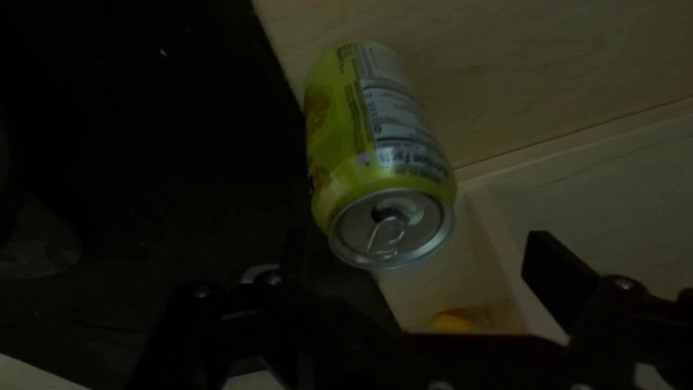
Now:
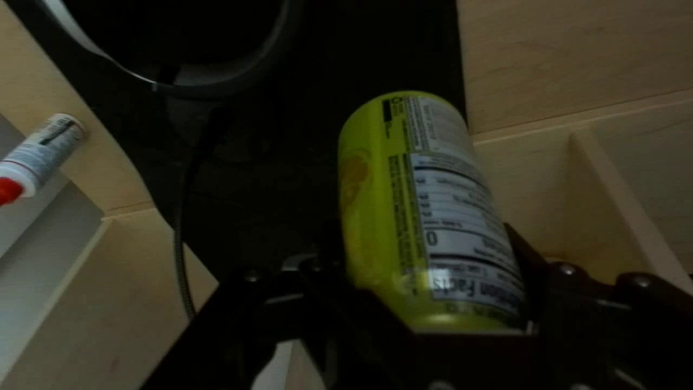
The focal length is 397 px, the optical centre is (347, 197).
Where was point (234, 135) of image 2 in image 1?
[16, 250]
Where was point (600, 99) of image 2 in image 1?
[494, 146]
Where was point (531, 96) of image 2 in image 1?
hidden
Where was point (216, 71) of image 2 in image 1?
out of view
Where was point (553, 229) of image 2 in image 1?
[468, 285]
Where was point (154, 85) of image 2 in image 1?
out of view
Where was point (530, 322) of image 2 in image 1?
on the gripper
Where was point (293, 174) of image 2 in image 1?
[130, 275]
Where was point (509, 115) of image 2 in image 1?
hidden
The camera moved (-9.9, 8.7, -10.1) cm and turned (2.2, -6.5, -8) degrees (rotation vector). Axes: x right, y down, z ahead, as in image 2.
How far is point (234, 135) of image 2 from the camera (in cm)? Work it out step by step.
Match in image 1: (16, 250)
Lens distortion: small
With the camera's turn undone = (16, 250) rotated by (-2.2, 6.5, 8) degrees = (80, 221)
Shift in x = 80 - 234 = -154 px
Pixels from centre = 80 - 347 = -267 px
Depth = (focal length * move right - pixels from centre * move ahead) / shift = (397 * (-9.9) - (-267) * (-10.1)) / (-154) = (-3930.3 - 2696.7) / (-154) = -6627 / (-154) = 43.0 cm
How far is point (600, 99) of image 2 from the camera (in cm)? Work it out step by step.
Match in image 1: (494, 146)
Lens distortion: small
With the camera's turn undone = (494, 146) rotated by (-2.2, 6.5, 8) degrees = (552, 184)
Shift in y = 184 - 99 = 85 px
Pixels from centre = 184 - 197 = -13 px
Depth = (focal length * move down - pixels from centre * move ahead) / shift = (397 * 8.7 - (-13) * (-10.1)) / 85 = (3453.9 - 131.3) / 85 = 3322.6 / 85 = 39.1 cm
